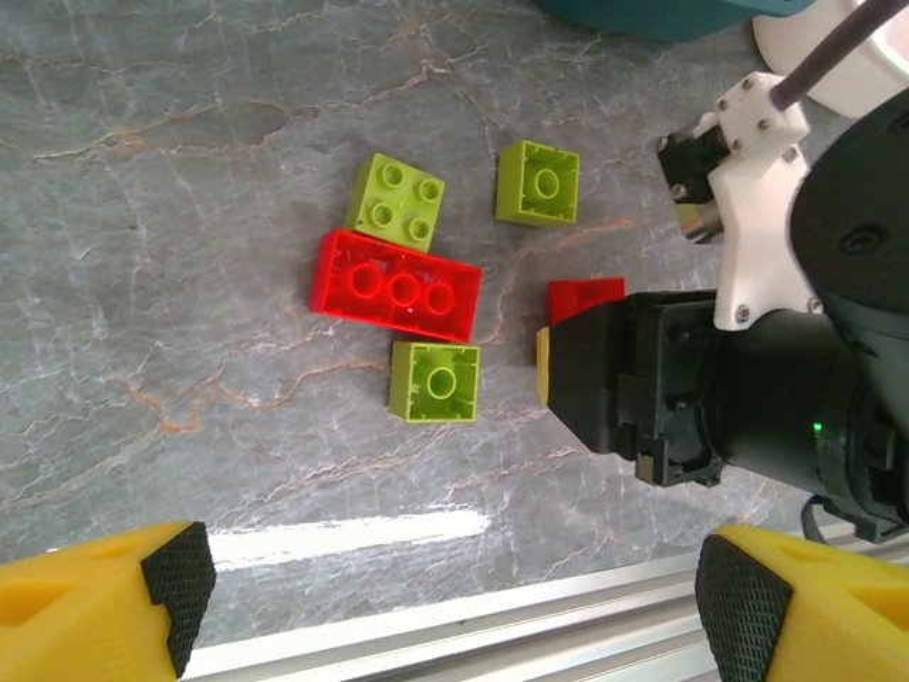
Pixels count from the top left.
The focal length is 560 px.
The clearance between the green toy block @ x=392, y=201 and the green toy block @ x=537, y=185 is 3.5 centimetres.
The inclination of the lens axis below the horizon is 62 deg.
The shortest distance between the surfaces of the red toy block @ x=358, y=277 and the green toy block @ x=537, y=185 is 3.1 centimetres.
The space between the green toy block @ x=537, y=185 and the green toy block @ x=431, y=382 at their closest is 5.9 centimetres.
